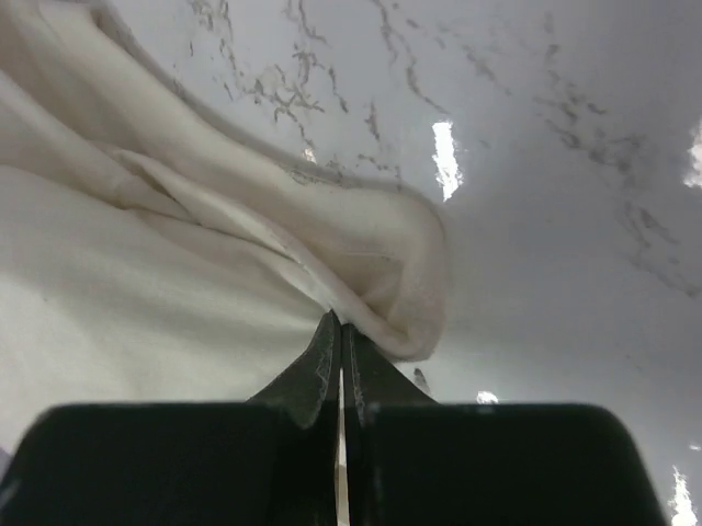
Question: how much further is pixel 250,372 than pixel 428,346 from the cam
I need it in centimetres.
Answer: Roughly 2.5 cm farther from the camera.

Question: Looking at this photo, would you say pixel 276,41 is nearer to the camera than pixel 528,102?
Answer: No

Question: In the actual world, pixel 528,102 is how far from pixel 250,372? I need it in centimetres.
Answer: About 13.2 cm.

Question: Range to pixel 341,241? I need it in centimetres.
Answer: Around 14.1 cm.

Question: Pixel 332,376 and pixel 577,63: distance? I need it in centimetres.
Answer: Somewhere around 8.4 cm.

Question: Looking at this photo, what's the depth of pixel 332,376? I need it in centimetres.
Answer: Around 9.1 cm.

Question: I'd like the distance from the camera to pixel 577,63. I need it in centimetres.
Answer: It's about 8.9 cm away.

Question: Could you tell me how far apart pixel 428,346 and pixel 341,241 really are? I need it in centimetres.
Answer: Straight line: 4.5 cm.

